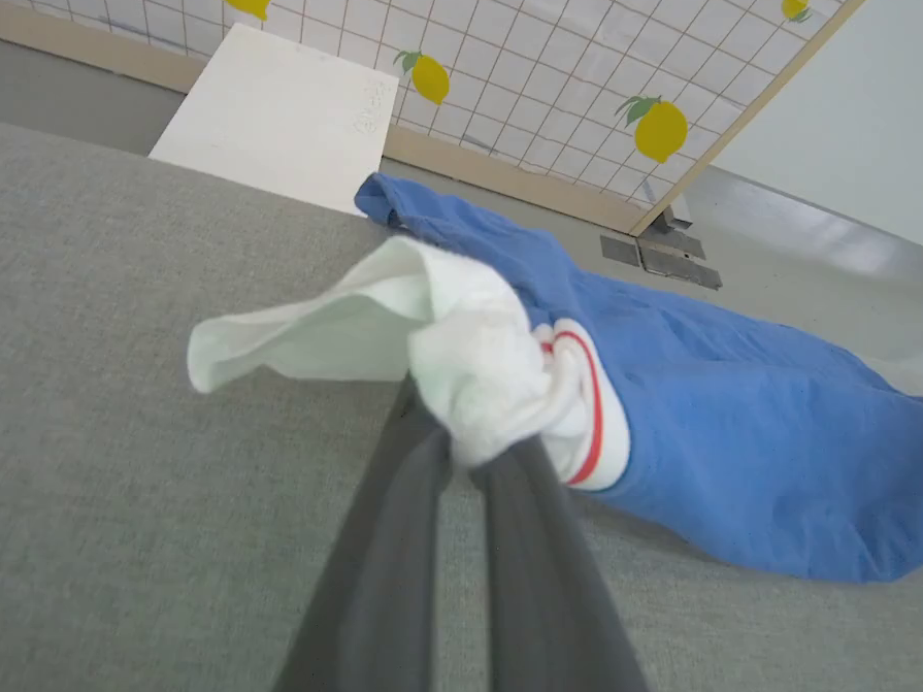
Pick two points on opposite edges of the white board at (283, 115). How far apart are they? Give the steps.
Real span ≈ 22.3 cm
Edges: (191, 89), (383, 145)
Apparent span = sqrt((383 - 191)^2 + (145 - 89)^2) = 200 px
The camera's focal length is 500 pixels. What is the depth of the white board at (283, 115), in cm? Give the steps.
Depth = focal length * real span / apparent span = 500 * 22.3 / 200 = 55.8 cm
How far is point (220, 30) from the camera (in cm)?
64.9
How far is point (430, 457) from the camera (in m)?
0.075
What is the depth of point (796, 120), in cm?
87.5
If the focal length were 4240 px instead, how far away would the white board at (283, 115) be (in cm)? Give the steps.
Depth = focal length * real span / apparent span = 4240 * 22.3 / 200 = 472.8 cm
